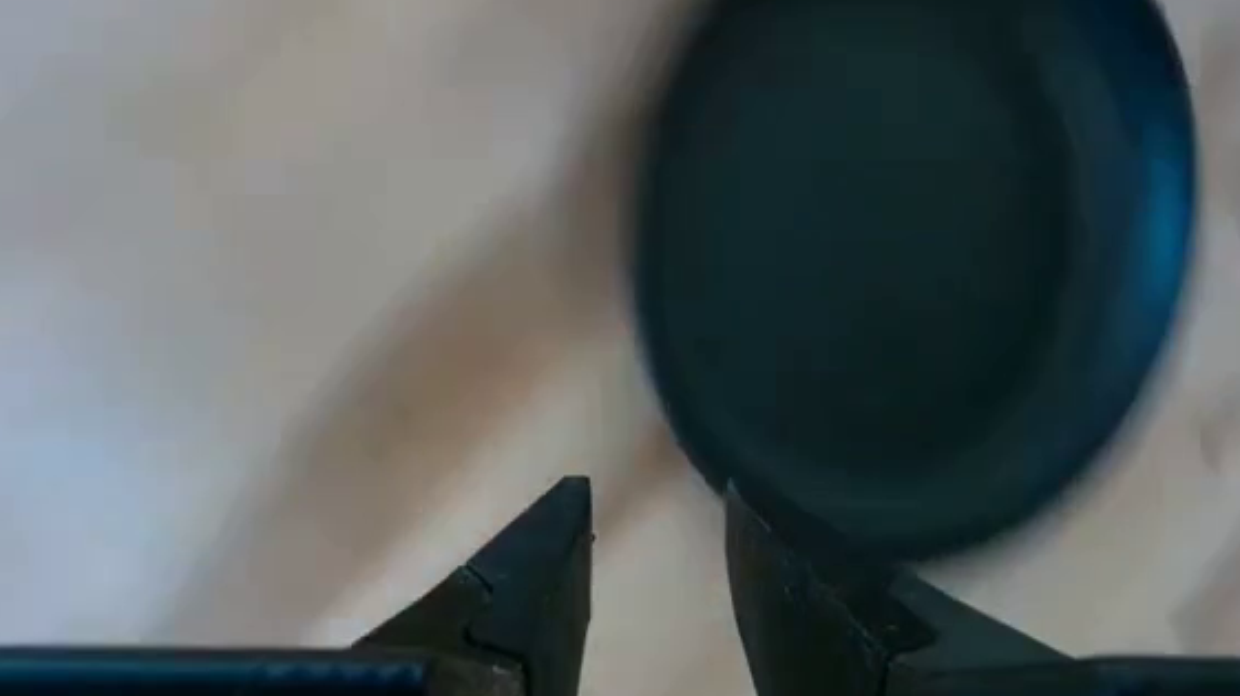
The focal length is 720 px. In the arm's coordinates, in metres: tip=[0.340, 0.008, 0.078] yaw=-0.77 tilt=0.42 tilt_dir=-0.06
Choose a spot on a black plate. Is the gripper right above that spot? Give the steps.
Black plate: at (911, 257)
Going straight down, the gripper lands at: (535, 431)
Gap right in the image: about 0.119 m
Gap up in the image: about 0.050 m
Image right, in the arm's axes = (cos(yaw), sin(yaw)) = (cos(-0.77), sin(-0.77)) = (0.718, -0.696)
Image up, in the arm's axes = (-sin(yaw), cos(yaw)) = (0.696, 0.718)
Move = gap right * image right + gap up * image up = 0.119 * (0.718, -0.696) + 0.050 * (0.696, 0.718) = (0.120, -0.047) m
Goal = tip + move = (0.340, 0.008) + (0.120, -0.047) = (0.460, -0.039) m
Length of the move = sqrt(0.120^2 + (-0.047)^2) = 0.129 m
Lined up (within 0.02 m)? 0.129 >= 0.02, so no
